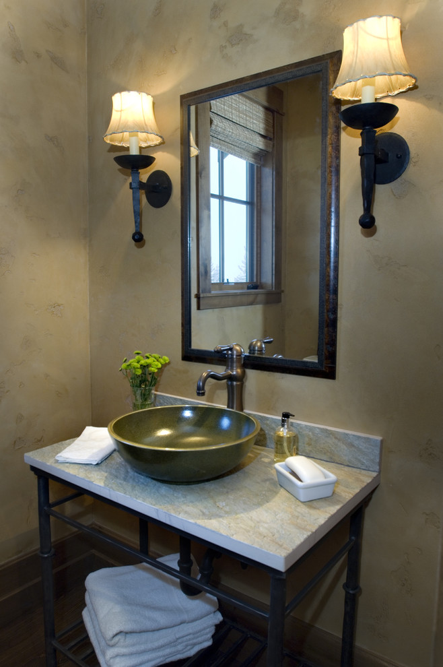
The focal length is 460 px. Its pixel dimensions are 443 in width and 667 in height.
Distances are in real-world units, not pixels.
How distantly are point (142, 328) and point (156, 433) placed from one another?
529mm

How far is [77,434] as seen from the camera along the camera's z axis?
6.57 feet

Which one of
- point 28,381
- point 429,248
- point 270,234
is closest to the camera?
point 429,248

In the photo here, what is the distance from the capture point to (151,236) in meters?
1.76

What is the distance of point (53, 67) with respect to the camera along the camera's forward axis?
1.81 meters

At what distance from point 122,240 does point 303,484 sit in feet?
3.98

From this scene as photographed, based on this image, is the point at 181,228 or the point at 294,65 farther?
the point at 181,228

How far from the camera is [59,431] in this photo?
1.93m

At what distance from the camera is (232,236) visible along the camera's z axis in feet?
4.98

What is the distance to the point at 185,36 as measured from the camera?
159 cm

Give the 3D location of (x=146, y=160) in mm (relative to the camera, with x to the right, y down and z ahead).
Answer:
(-260, -597, 1596)

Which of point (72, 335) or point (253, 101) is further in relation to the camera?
point (72, 335)

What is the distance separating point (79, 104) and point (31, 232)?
599 millimetres

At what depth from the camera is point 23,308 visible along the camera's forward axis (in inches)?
69.8

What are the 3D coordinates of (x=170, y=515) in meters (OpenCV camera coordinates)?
(-0.11, 0.41, 1.04)

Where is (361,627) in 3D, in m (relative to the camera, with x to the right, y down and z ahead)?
(0.41, 0.86, 1.34)

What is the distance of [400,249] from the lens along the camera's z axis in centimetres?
121

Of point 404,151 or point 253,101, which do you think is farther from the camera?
point 253,101

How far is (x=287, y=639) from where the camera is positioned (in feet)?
4.96

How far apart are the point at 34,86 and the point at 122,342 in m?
1.03

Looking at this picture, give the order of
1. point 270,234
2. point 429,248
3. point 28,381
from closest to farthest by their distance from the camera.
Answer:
1. point 429,248
2. point 270,234
3. point 28,381

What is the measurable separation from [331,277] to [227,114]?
2.16 ft

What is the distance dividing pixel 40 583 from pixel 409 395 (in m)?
1.58
